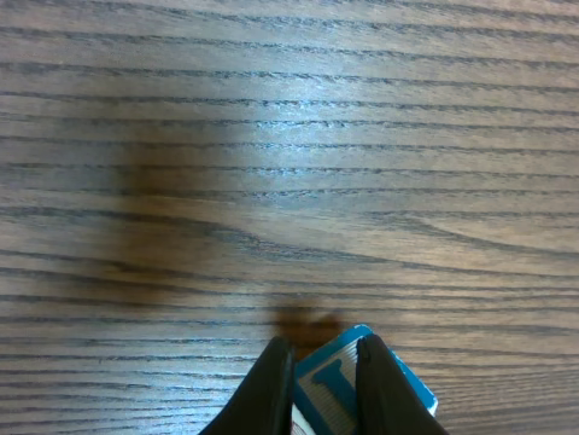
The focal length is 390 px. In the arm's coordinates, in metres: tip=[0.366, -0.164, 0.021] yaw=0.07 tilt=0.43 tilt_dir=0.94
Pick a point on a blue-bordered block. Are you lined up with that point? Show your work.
Blue-bordered block: at (325, 388)
Spot straight below the gripper: (290, 314)
Offset right in the image ≈ 0.002 m
Offset up in the image ≈ -0.006 m
Image right, in the arm's axes = (cos(yaw), sin(yaw)) = (cos(0.07), sin(0.07)) = (0.998, 0.070)
Image up, in the arm's axes = (-sin(yaw), cos(yaw)) = (-0.070, 0.998)
Move = offset right * image right + offset up * image up = 0.002 * (0.998, 0.070) + (-0.006) * (-0.070, 0.998) = (0.002, -0.006) m
New position = tip + move = (0.366, -0.164) + (0.002, -0.006) = (0.368, -0.170) m
Distance to move = sqrt(0.002^2 + (-0.006)^2) = 0.006 m
Lined up (within 0.02 m)? 0.006 < 0.02, so yes
